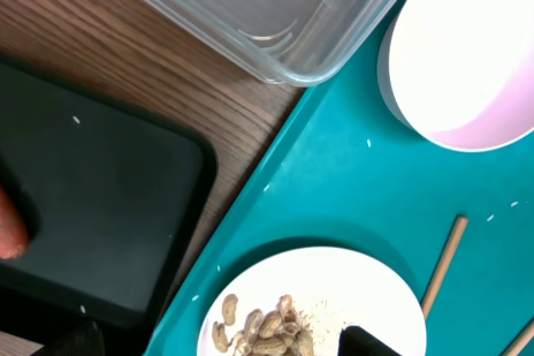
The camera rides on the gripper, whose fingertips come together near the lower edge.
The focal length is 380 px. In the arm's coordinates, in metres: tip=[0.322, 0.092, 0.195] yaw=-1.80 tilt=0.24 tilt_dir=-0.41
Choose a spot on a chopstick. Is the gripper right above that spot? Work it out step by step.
Chopstick: at (518, 345)
Spot straight below the gripper: (209, 198)
Error right in the image ≈ 0.272 m
Error up in the image ≈ -0.131 m
Image right, in the arm's axes = (cos(yaw), sin(yaw)) = (cos(-1.80), sin(-1.80)) = (-0.227, -0.974)
Image up, in the arm's axes = (-sin(yaw), cos(yaw)) = (0.974, -0.227)
Move = error right × image right + error up × image up = 0.272 × (-0.227, -0.974) + (-0.131) × (0.974, -0.227) = (-0.189, -0.235) m
Target = tip + move = (0.322, 0.092) + (-0.189, -0.235) = (0.133, -0.143) m
Distance to move = √((-0.189)² + (-0.235)²) = 0.302 m
Lined up (within 0.02 m)? 0.302 ≥ 0.02, so no
